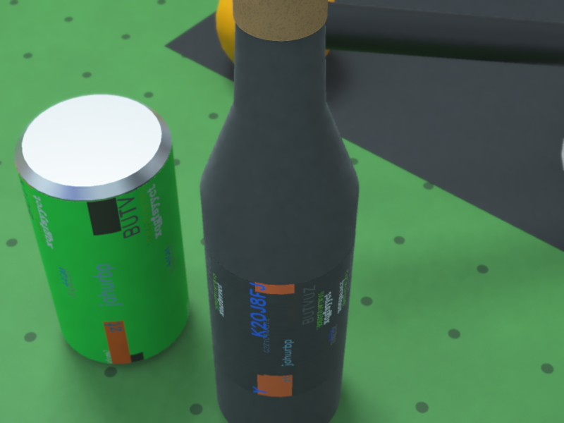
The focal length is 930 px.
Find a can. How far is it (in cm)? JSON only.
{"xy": [107, 225], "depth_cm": 38.3}
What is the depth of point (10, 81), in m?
0.614
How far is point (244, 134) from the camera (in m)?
0.315
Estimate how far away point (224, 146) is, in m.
0.326
